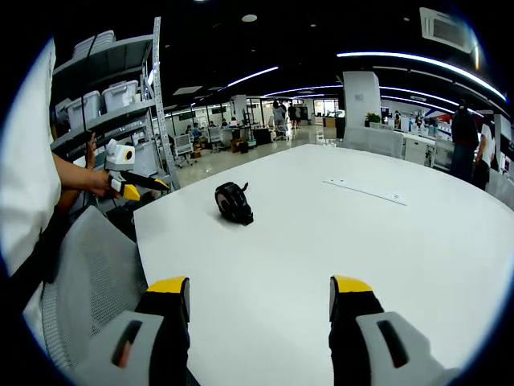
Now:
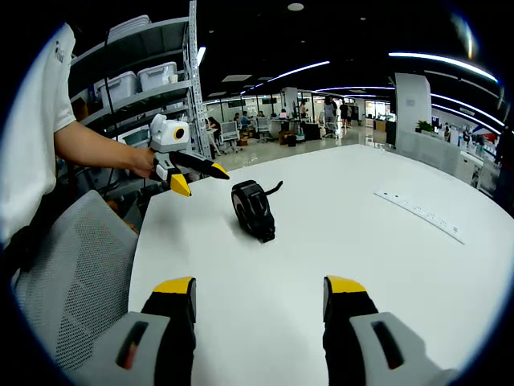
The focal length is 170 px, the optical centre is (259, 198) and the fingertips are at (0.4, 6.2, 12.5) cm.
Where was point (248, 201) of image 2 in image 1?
[231, 197]
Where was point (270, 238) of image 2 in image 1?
[250, 221]
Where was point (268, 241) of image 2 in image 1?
[249, 224]
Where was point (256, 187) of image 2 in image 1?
[235, 186]
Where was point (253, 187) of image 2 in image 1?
[233, 186]
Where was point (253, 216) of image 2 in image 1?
[236, 207]
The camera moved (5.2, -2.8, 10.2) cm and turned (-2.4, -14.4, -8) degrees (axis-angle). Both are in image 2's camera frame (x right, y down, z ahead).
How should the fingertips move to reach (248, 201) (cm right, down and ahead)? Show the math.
Same point in image 1: (231, 197)
Lens distortion: small
Corrected for the turn = (231, 197) rotated by (2.4, 14.4, 8) degrees = (275, 189)
Parallax in x = 275 − 248 = 27 px
Pixels from centre = 275 − 259 = 16 px
Depth = (focal length × move right − pixels from centre × move ahead) ÷ parallax = (170 × 5.2 − 16 × 10.2) ÷ 27 = (884 − 163.2) ÷ 27 = 720.8 ÷ 27 = 26.7 cm
Right of the camera = (x − centre x) × depth ÷ focal length = (248 − 259) × 26.7 ÷ 170 = -1.7 cm
Down from the camera = (y − centre y) × depth ÷ focal length = (201 − 198) × 26.7 ÷ 170 = 0.5 cm
Offset = (right, down, depth) − fingertips = (-1.7, 0.5, 26.7) − (0.4, 6.2, 12.5) = (-2.1, -5.7, 14.2) cm
Between the fingers? no
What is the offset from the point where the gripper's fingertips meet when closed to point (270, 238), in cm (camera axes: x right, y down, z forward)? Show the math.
Same point in image 1: (250, 221)
Lens distortion: too large to triangulate
Depth ≈ 27.6 cm
Right of the camera = (x − centre x) × depth ÷ focal length = (270 − 259) × 27.6 ÷ 170 = 1.8 cm
Down from the camera = (y − centre y) × depth ÷ focal length = (238 − 198) × 27.6 ÷ 170 = 6.5 cm
Offset = (right, down, depth) − fingertips = (1.8, 6.5, 27.6) − (0.4, 6.2, 12.5) = (1.4, 0.3, 15.1) cm
Between the fingers? no
